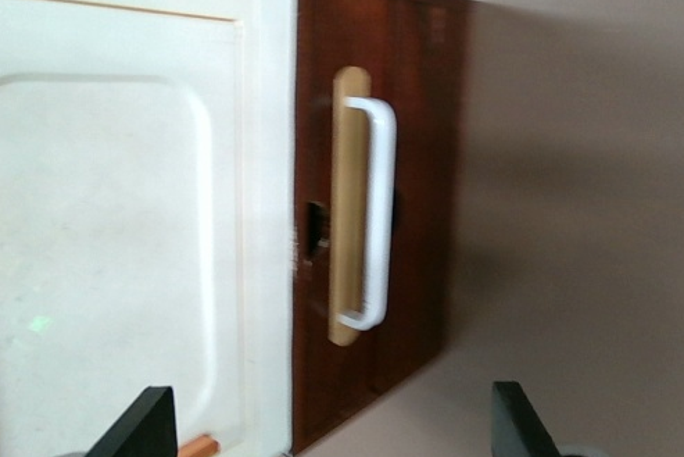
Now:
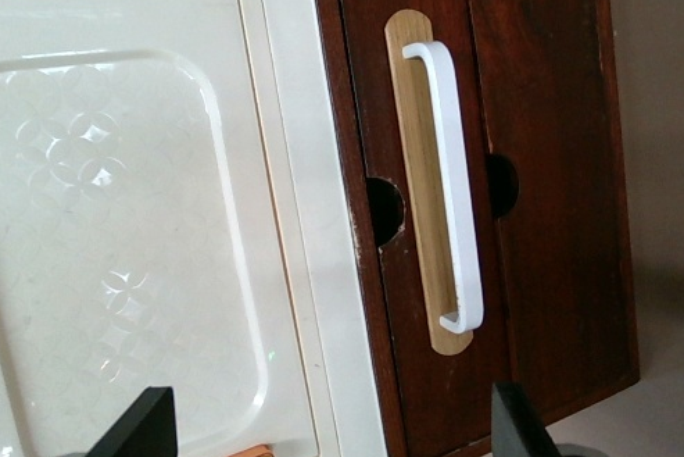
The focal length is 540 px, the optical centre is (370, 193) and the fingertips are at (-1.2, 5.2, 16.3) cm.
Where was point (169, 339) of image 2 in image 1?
[139, 348]
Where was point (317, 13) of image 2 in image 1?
[295, 60]
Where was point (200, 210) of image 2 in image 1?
[179, 228]
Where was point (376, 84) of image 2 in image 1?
[323, 124]
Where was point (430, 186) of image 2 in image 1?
[349, 210]
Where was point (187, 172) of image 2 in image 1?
[174, 194]
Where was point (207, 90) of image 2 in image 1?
[202, 119]
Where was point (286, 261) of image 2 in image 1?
[241, 273]
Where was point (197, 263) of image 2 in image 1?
[171, 276]
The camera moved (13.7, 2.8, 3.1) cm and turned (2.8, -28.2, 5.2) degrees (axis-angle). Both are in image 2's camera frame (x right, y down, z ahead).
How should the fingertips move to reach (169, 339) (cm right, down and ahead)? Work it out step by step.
Same point in image 1: (139, 348)
Lens distortion: small
Corrected for the turn = (139, 348) rotated by (-2.8, 28.2, -5.2) degrees = (431, 372)
Parallax in x = 431 - 169 = 262 px
Pixels from centre = 431 - 370 = 61 px
Depth = (focal length * move right - pixels from centre * move ahead) / parallax = (540 * 13.7 - 61 * 3.1) / 262 = (7398 - 189.1) / 262 = 7208.9 / 262 = 27.5 cm
Right of the camera = (x - centre x) * depth / focal length = (169 - 370) * 27.5 / 540 = -10.2 cm
Down from the camera = (y - centre y) * depth / focal length = (339 - 193) * 27.5 / 540 = 7.4 cm
Offset = (right, down, depth) - fingertips = (-10.2, 7.4, 27.5) - (-1.2, 5.2, 16.3) = (-9.0, 2.2, 11.2) cm
Between the fingers? no
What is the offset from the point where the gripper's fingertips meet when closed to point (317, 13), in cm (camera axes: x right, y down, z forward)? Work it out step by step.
Same point in image 1: (295, 60)
Lens distortion: small
Corrected for the turn = (295, 60) rotated by (-2.8, 28.2, -5.2) degrees = (557, 77)
Parallax in x = 557 - 317 = 240 px
Pixels from centre = 557 - 370 = 187 px
Depth = (focal length * move right - pixels from centre * move ahead) / parallax = (540 * 13.7 - 187 * 3.1) / 240 = (7398 - 579.7) / 240 = 6818.3 / 240 = 28.4 cm
Right of the camera = (x - centre x) * depth / focal length = (317 - 370) * 28.4 / 540 = -2.8 cm
Down from the camera = (y - centre y) * depth / focal length = (13 - 193) * 28.4 / 540 = -9.5 cm
Offset = (right, down, depth) - fingertips = (-2.8, -9.5, 28.4) - (-1.2, 5.2, 16.3) = (-1.6, -14.7, 12.1) cm
Between the fingers? no
